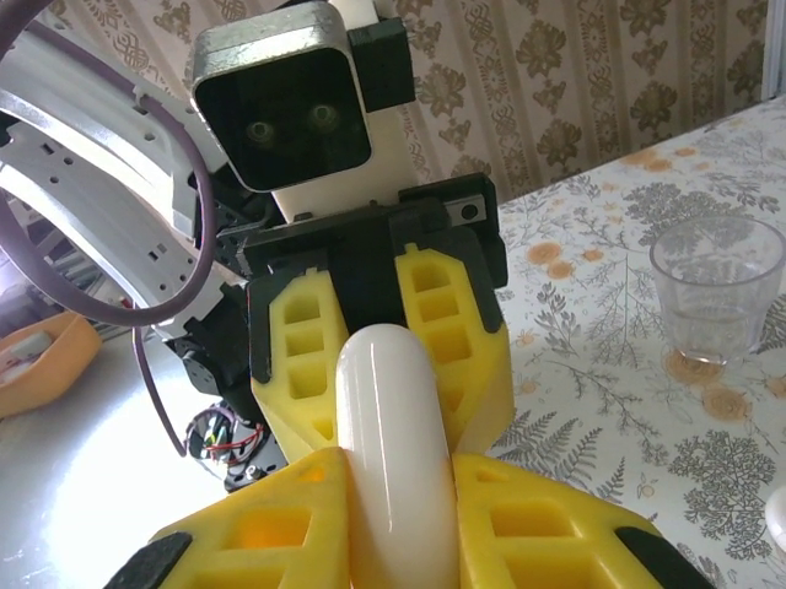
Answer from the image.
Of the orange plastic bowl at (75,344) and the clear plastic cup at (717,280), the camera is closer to the clear plastic cup.
